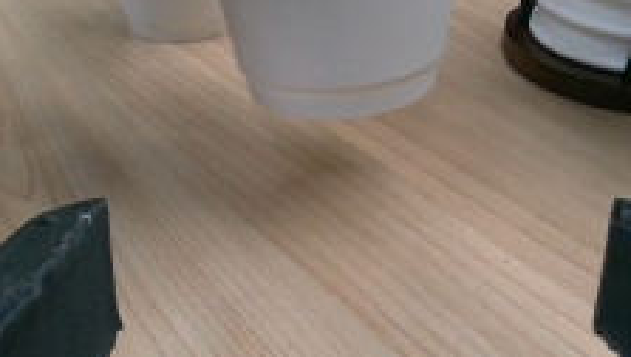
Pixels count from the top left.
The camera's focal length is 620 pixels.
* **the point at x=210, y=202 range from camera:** 0.21 m
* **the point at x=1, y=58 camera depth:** 0.30 m
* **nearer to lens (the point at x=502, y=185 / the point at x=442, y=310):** the point at x=442, y=310
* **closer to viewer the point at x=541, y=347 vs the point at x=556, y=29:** the point at x=541, y=347
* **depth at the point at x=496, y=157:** 0.23 m
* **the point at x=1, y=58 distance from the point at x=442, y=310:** 0.25 m
